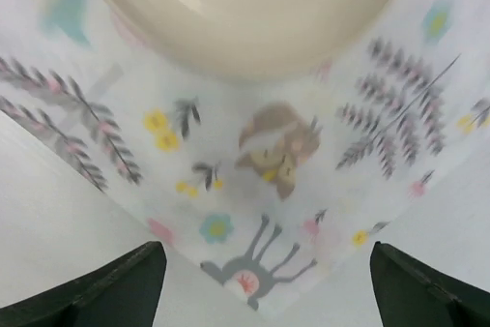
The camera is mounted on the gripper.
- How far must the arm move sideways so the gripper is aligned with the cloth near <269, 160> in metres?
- right: 0.002 metres
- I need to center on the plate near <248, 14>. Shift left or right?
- left
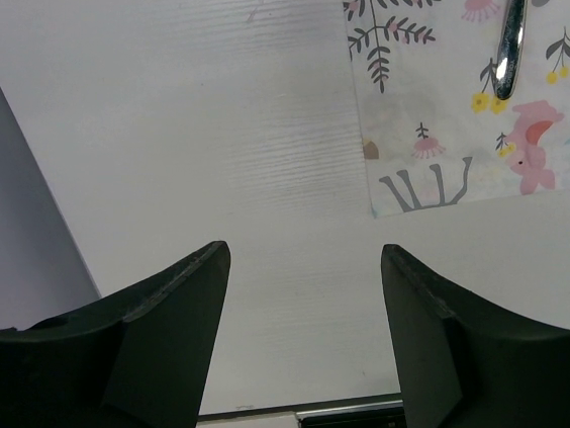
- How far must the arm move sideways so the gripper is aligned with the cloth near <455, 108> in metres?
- right: 0.103 metres
